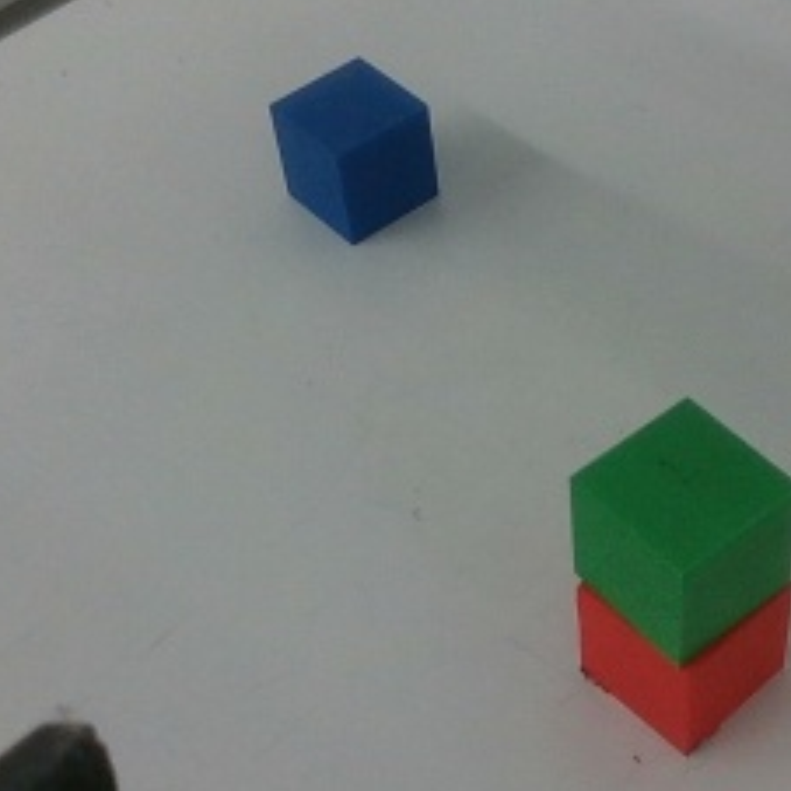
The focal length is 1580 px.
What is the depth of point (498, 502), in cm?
59.9
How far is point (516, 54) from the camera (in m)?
0.770
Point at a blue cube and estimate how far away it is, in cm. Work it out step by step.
Position in the image: (355, 141)
Edge pixels: (319, 77), (395, 219)
Size in the image = sqrt((395 - 319)^2 + (219 - 77)^2) = 161 px
Physical size ≈ 6.8 cm
Depth = focal length * physical size / size in the image = 1580 * 6.8 / 161 = 66.7 cm
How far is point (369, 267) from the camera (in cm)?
68.2
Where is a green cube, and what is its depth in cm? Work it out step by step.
Position in the image: (680, 498)
Edge pixels: (610, 452), (761, 603)
Size in the image = sqrt((761 - 610)^2 + (603 - 452)^2) = 214 px
Physical size ≈ 6.8 cm
Depth = focal length * physical size / size in the image = 1580 * 6.8 / 214 = 50.2 cm
